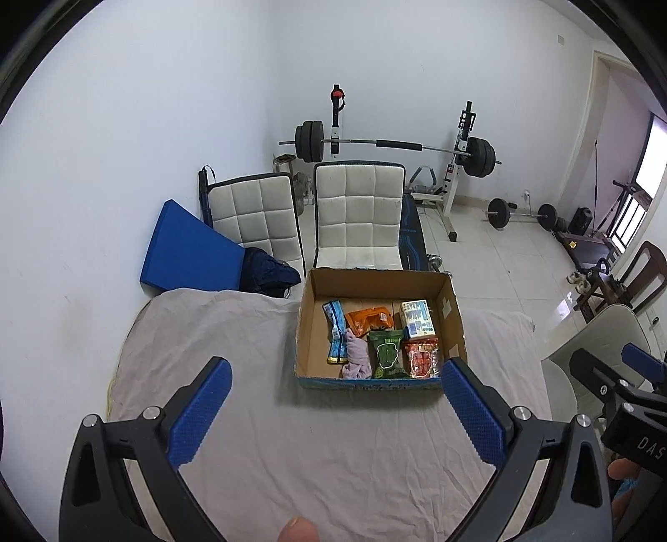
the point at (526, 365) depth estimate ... 494 millimetres
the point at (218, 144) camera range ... 940 millimetres
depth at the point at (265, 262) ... 1024 millimetres
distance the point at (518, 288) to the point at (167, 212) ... 2105 millimetres
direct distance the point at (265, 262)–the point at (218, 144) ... 602 millimetres
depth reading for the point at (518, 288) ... 1551 millimetres
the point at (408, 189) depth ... 2110 millimetres
